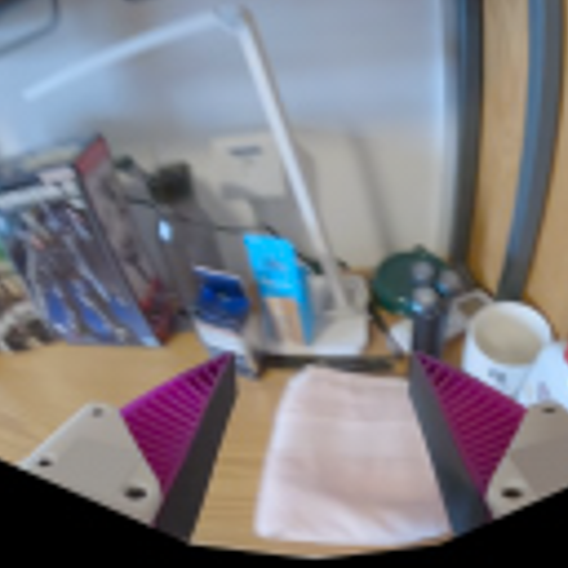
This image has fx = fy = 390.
**How far does the camera sit from point (250, 374)? Give it in cm. Tell me briefly.**
It's roughly 49.1 cm from the lens.

**Between point (42, 184) and point (343, 161), how much farther out is the latter? Give it in cm. Tell me briefly.**
Something like 17.2 cm.

**How much is the distance from point (512, 481) to point (193, 339)? Give it in cm. Tell me briefly.**
About 53.2 cm, straight-line.

